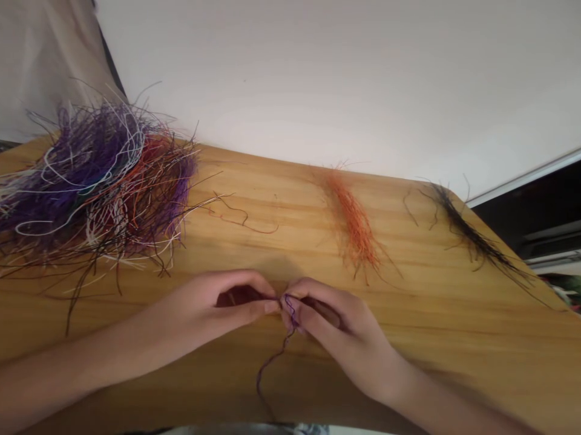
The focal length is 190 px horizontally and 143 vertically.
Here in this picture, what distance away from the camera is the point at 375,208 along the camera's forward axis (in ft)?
1.25

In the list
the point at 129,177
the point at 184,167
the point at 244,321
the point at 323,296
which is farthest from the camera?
the point at 184,167

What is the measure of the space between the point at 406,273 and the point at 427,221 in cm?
16.3

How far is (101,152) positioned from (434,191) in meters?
0.61

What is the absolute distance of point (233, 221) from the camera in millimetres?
264

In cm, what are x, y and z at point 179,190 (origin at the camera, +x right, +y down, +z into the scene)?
(-15.6, -5.0, 24.8)

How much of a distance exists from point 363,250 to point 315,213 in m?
0.10

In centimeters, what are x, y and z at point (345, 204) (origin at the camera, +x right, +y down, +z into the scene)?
(9.2, -3.1, 34.2)

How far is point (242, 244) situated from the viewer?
0.24 m

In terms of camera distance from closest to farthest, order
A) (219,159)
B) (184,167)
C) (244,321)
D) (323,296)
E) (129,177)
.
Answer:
(244,321) → (323,296) → (129,177) → (184,167) → (219,159)

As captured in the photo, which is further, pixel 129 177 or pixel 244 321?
pixel 129 177

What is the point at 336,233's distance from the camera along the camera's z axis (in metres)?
0.31

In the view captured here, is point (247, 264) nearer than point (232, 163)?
Yes

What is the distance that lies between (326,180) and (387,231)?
0.569 feet

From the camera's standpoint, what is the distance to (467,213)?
1.414 feet

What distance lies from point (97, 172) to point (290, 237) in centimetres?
26.2

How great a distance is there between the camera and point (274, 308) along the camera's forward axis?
0.15m

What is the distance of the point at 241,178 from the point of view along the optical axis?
33.6 centimetres

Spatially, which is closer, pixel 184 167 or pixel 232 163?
pixel 184 167

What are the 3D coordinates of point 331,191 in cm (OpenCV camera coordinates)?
(7.8, -6.7, 38.6)

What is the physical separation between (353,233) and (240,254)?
178 mm

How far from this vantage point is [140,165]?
0.776ft

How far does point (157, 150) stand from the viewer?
0.27 meters
